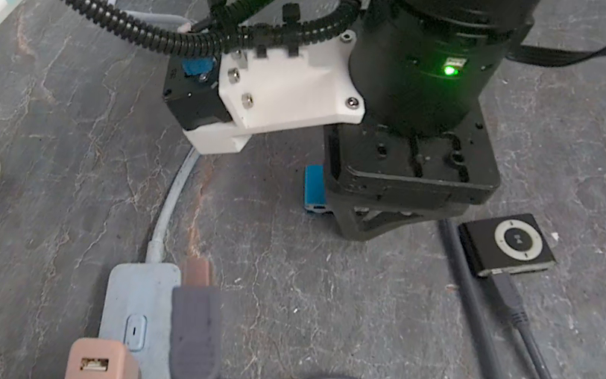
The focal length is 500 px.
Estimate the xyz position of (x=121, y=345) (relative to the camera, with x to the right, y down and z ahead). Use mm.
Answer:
(-83, 66, 221)

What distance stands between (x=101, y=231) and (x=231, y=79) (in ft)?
0.53

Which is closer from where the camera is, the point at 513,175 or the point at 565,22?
the point at 513,175

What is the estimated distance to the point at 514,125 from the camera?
14.43 inches

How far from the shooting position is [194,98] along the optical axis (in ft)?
0.76

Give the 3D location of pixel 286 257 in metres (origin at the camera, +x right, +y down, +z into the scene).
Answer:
(-0.013, 0.038, 0.319)

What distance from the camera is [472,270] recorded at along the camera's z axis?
1.036 ft

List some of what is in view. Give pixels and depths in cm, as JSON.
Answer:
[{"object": "pale power strip", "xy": [141, 304], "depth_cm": 27.4}, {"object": "grey USB plug", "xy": [196, 333], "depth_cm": 9.8}]

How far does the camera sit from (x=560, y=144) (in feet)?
1.18

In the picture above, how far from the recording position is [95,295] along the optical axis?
0.999 ft

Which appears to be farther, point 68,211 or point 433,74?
point 68,211

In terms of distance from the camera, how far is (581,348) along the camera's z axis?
298 millimetres

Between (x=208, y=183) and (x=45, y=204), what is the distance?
0.12 metres

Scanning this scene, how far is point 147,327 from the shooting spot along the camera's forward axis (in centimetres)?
26.8

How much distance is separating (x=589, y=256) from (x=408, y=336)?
4.28 inches

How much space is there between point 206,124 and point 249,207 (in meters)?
0.10

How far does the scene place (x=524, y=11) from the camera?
7.33 inches

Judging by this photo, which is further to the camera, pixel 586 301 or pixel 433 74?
pixel 586 301
